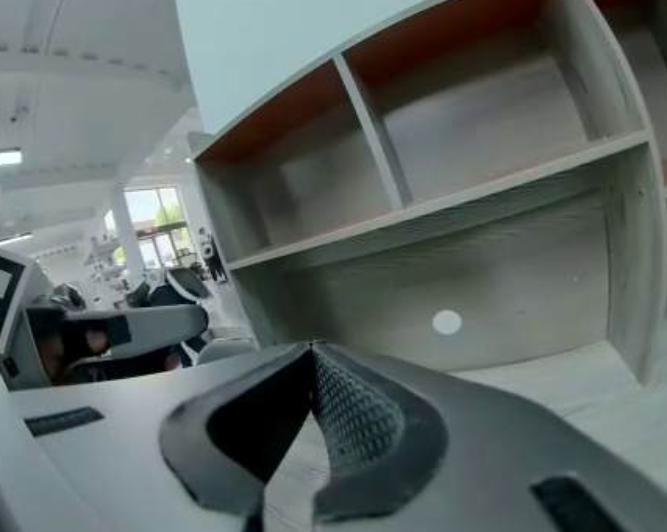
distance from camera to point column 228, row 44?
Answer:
37.3 cm
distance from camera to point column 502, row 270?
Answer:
33.9 cm
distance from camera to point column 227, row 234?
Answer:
39.9 cm
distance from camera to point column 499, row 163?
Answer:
28.9 cm
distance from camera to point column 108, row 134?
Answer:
178.9 cm
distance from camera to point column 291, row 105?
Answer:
31.2 cm
